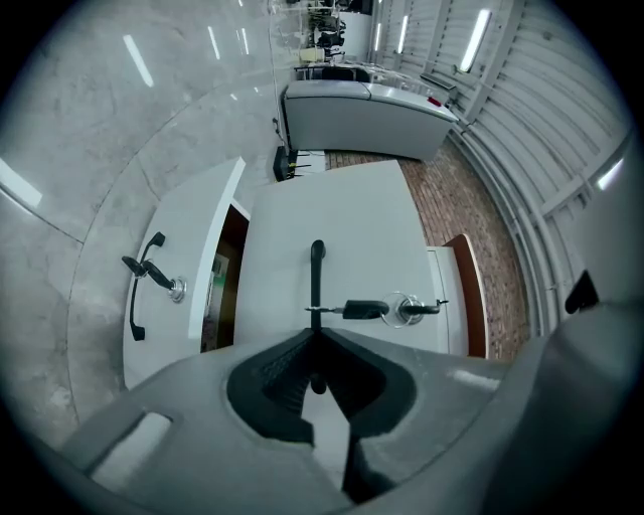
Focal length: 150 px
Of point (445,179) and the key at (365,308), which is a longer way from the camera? Point (445,179).
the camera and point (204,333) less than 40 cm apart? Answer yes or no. Yes.
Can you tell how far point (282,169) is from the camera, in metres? 0.930 m.
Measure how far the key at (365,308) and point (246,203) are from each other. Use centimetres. 63.0 cm.
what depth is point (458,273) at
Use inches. 14.2 in.
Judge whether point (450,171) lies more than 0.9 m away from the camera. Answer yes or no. Yes.
